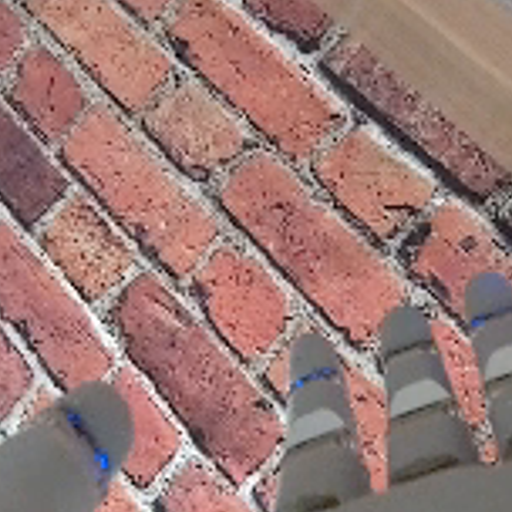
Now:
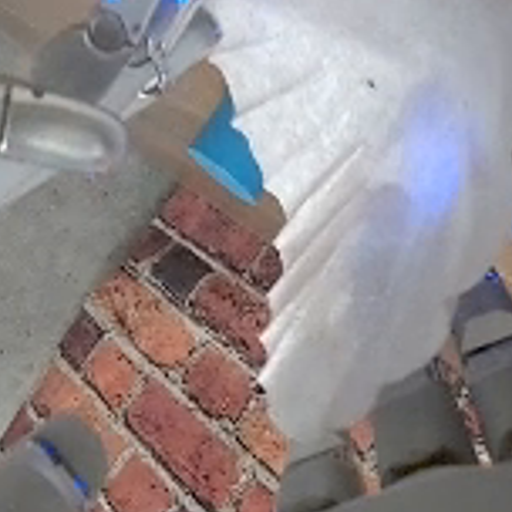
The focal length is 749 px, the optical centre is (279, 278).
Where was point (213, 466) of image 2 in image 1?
out of view
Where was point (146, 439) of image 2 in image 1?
out of view
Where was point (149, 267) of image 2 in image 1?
out of view
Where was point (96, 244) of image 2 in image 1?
out of view
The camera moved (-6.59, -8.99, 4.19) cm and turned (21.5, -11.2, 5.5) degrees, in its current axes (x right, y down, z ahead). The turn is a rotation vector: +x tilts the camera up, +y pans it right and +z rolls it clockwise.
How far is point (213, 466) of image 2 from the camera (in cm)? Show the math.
Match in image 1: out of view, so can't triangulate
Depth by eye ≈ 78.4 cm
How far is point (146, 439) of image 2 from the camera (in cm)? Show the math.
Match in image 1: out of view, so can't triangulate
Depth by eye ≈ 84.6 cm
